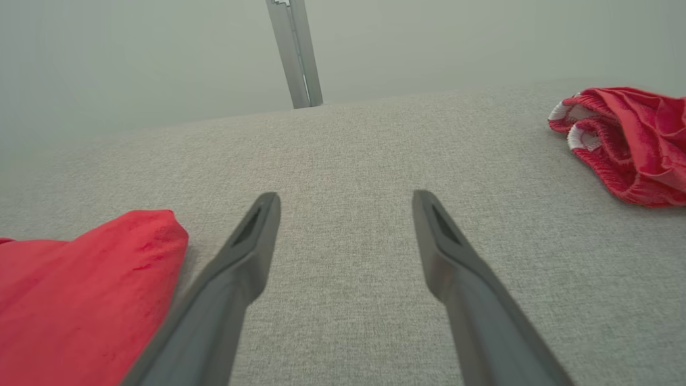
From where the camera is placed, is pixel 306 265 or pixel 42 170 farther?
pixel 42 170

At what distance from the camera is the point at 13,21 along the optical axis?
0.676 metres

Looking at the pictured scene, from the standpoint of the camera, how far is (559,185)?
25.4 centimetres

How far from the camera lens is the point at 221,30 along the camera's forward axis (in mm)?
677

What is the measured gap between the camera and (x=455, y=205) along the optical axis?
25.1cm

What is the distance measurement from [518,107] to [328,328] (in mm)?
313

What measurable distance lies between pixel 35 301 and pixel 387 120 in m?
0.336

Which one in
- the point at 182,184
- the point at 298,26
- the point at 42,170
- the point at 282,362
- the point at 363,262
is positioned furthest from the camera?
the point at 298,26

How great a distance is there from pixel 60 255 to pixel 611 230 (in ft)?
1.181

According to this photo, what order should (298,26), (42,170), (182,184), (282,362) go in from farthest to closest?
(298,26) > (42,170) > (182,184) > (282,362)

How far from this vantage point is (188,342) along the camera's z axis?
0.064 meters

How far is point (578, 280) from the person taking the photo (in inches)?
7.69

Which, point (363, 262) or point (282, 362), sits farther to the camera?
point (363, 262)

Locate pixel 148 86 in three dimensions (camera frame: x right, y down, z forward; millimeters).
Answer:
(-463, -254, 760)

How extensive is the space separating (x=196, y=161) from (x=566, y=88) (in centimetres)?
44.7

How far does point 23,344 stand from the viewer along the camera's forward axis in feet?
0.584

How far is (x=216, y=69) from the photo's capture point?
72.9 cm

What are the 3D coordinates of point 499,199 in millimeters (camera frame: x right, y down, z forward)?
(116, 4, 250)

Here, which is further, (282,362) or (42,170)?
(42,170)

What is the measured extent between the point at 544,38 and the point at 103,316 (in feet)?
2.689

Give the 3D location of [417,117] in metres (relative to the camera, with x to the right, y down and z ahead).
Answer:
(0.084, -0.086, 0.375)

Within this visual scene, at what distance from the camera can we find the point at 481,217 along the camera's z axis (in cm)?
24.0

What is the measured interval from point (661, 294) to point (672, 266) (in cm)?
2.4
